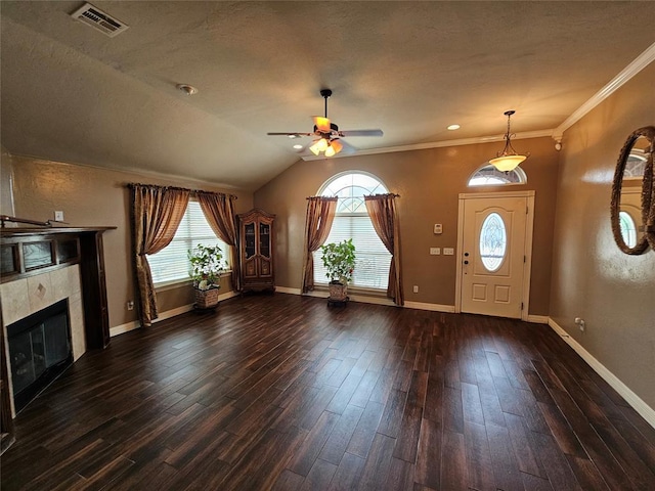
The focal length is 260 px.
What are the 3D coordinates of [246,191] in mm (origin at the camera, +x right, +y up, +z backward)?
(-1884, 1244, -6102)

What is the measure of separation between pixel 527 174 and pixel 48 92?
19.7ft

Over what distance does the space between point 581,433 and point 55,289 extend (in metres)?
4.92

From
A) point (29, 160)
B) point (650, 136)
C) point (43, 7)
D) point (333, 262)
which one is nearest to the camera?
point (43, 7)

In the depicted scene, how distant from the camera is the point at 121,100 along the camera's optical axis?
277cm

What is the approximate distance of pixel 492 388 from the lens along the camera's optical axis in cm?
253

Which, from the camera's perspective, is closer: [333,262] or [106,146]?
[106,146]

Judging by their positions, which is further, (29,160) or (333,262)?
(333,262)

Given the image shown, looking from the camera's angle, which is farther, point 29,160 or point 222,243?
point 222,243

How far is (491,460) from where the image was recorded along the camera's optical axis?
173 centimetres

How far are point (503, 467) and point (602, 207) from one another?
9.34 feet

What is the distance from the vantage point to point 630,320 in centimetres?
236

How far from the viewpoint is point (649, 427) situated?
6.66ft

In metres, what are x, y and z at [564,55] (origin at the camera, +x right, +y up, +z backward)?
(2.02, 1.62, -2.24)

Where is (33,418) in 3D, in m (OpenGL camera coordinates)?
(-2.37, -1.40, -2.12)

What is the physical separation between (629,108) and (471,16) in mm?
1969

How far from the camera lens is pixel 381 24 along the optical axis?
1.88m

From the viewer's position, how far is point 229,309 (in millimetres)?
4930

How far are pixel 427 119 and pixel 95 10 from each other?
11.4 feet

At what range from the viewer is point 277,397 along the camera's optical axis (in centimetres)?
238

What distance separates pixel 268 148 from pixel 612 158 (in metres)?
4.60

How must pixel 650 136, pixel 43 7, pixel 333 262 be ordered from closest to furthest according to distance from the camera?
pixel 43 7 < pixel 650 136 < pixel 333 262

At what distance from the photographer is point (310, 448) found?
1.83 m
